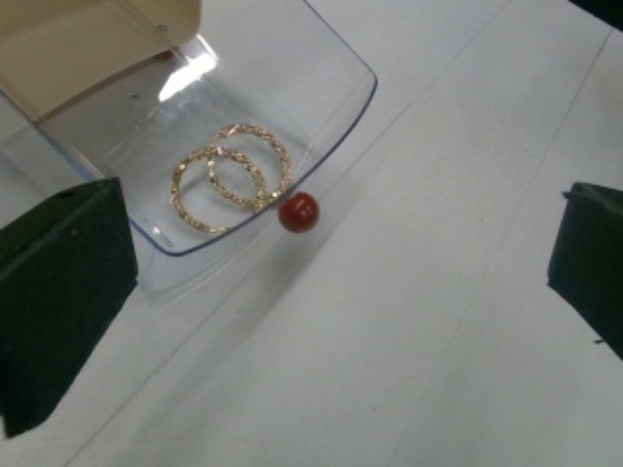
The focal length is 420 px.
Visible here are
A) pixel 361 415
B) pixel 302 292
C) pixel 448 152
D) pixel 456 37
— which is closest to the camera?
pixel 361 415

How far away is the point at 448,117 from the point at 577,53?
18.6 cm

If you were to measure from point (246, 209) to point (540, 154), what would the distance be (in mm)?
208

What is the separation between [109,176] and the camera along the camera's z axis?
19.5cm

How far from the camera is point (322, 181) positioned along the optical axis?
0.225 metres

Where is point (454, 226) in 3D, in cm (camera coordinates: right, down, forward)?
(7.9, -0.4, 23.3)

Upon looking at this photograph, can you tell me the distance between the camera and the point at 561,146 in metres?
0.296

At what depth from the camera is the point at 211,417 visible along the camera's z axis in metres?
0.156

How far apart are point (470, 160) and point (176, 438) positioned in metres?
0.221

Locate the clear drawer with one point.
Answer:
(96, 127)

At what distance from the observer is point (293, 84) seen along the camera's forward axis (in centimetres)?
25.6

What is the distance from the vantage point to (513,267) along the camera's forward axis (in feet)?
0.754

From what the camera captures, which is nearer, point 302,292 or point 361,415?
point 361,415

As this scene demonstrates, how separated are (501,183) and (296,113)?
133mm

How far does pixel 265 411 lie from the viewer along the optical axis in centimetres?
16.2

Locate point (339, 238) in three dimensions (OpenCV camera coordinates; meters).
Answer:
(0.014, 0.002, 0.210)

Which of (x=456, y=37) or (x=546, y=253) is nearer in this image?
(x=546, y=253)

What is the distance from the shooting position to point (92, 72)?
0.670 ft
